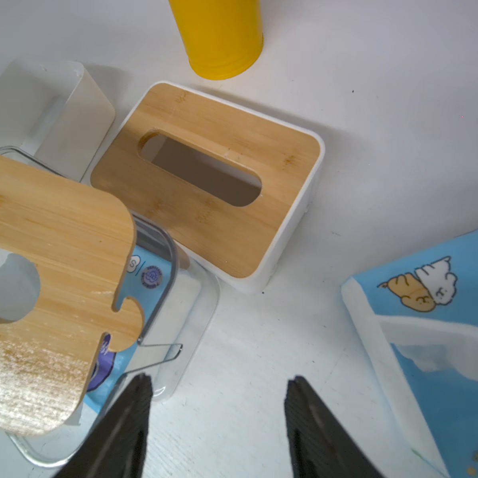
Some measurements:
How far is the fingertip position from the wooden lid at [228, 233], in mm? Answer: 110 millimeters, roughly.
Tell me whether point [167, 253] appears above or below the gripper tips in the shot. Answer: In the shot, point [167, 253] is above the gripper tips.
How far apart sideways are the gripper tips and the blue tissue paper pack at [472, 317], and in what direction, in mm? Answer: Close to 130 millimeters right.
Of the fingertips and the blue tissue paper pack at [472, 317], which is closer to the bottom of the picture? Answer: The fingertips are closer to the bottom edge than the blue tissue paper pack at [472, 317].
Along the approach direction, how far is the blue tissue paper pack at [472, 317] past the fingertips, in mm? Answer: That'd be 42 millimeters.
